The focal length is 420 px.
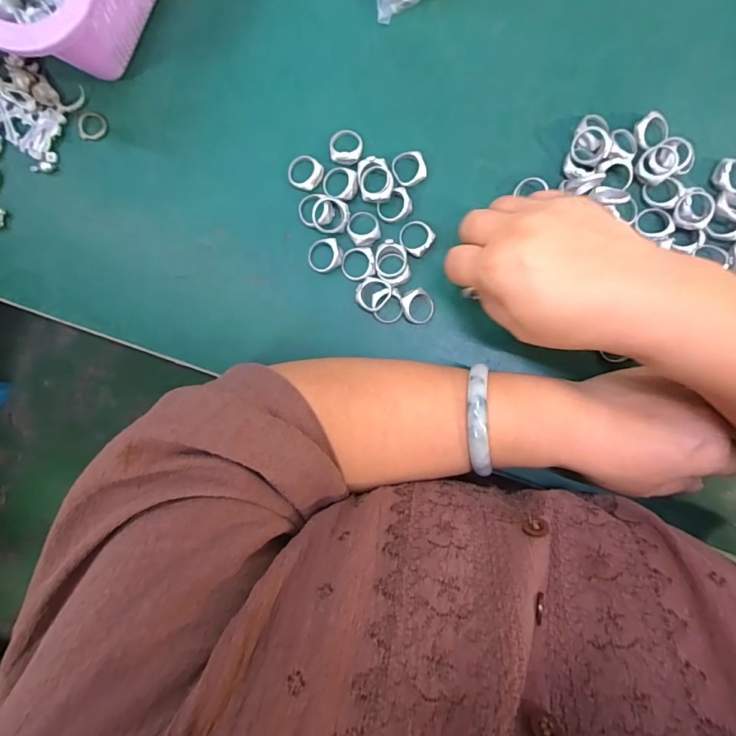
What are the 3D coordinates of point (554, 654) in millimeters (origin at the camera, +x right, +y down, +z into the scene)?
(80, 123, 179)

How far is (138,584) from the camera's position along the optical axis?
0.513 ft

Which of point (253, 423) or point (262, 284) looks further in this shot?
point (262, 284)

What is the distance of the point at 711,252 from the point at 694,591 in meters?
0.222

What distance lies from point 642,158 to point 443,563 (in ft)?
0.950

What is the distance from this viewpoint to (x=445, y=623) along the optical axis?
0.167 m

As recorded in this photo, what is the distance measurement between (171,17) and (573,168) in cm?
29.2

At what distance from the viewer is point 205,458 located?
7.79 inches

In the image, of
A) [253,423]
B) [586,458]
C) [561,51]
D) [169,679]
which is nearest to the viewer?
[169,679]

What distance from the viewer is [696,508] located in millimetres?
296

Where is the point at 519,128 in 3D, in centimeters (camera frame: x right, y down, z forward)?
(10.5, -16.6, 28.9)

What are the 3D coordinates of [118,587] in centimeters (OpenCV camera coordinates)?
(-9.4, 8.3, 15.7)

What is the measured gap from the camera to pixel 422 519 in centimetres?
21.2

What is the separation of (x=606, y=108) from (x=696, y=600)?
0.300 meters

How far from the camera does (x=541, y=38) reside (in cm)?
28.7

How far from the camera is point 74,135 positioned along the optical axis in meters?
0.289

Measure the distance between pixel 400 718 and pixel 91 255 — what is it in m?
0.323

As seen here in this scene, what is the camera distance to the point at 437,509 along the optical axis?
0.722 ft

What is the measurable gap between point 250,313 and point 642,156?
0.288 m

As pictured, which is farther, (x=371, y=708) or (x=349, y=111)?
(x=349, y=111)

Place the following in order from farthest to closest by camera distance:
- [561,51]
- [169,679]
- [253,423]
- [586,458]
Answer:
[561,51], [586,458], [253,423], [169,679]

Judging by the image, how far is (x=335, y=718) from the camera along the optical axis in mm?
138
